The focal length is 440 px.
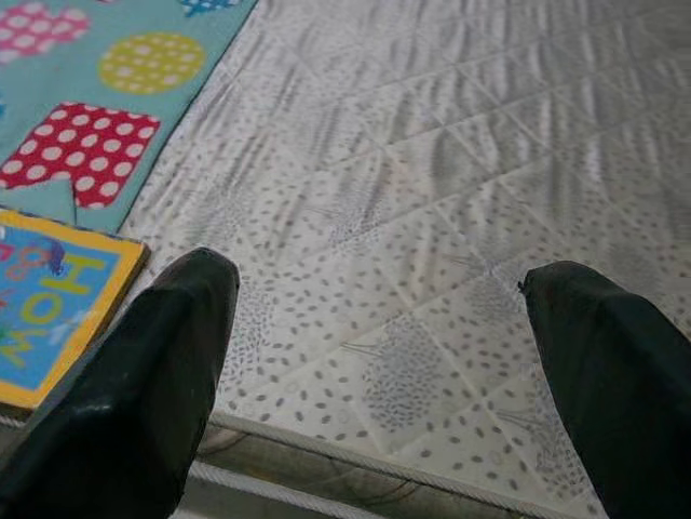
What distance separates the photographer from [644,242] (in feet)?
1.644

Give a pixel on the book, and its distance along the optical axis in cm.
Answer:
[49,307], 38.8 cm

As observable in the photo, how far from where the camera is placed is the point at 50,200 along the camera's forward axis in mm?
455

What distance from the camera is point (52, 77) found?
55.7 cm

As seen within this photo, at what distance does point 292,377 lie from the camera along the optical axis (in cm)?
38.7

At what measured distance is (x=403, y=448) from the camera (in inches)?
14.38

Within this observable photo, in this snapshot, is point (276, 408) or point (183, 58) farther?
point (183, 58)

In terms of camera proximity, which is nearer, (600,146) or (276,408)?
(276,408)

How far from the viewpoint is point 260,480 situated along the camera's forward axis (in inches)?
15.56

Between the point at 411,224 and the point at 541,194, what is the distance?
0.170 m

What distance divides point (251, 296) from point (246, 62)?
35.6cm

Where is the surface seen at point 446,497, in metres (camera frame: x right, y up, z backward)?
(0.081, -0.194, -0.354)

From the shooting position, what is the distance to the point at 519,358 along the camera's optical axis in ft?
1.357

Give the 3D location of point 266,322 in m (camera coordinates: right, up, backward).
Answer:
(-0.074, -0.062, -0.411)

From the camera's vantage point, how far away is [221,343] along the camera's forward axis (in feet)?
0.298

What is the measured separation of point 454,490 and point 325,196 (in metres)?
0.309

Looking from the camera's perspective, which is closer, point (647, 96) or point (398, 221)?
point (398, 221)

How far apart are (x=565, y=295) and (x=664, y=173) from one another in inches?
24.27
